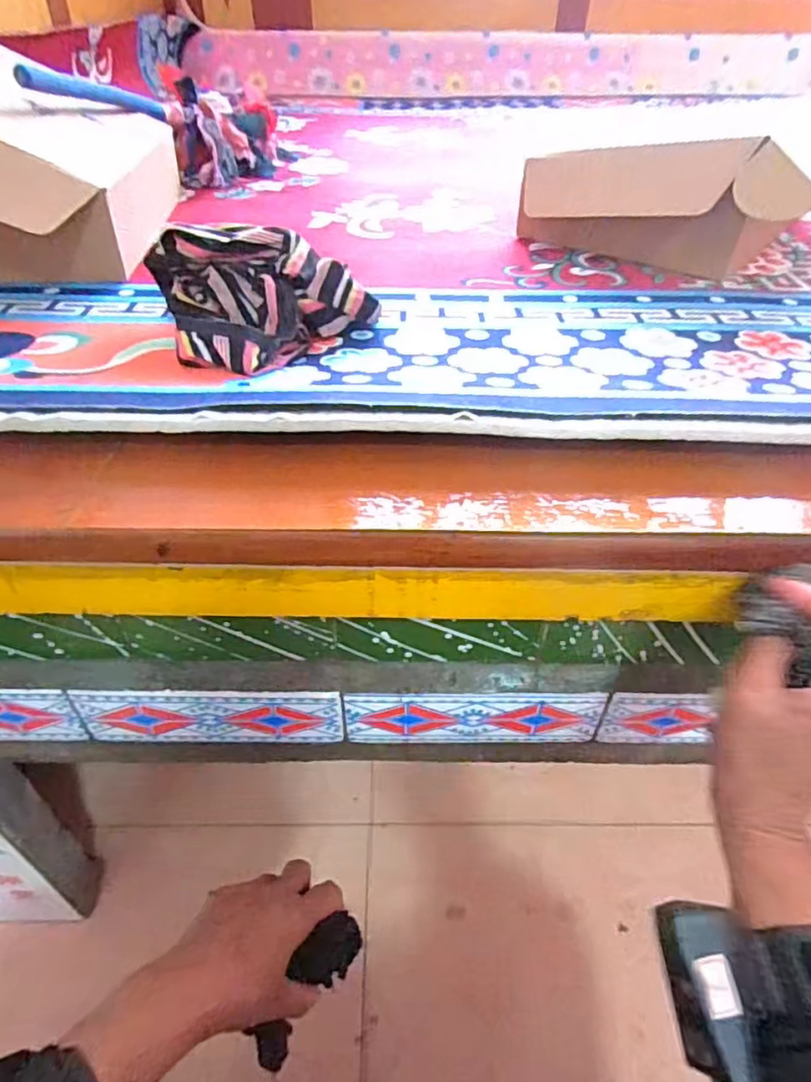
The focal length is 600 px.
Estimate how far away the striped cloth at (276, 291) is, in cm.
50.0
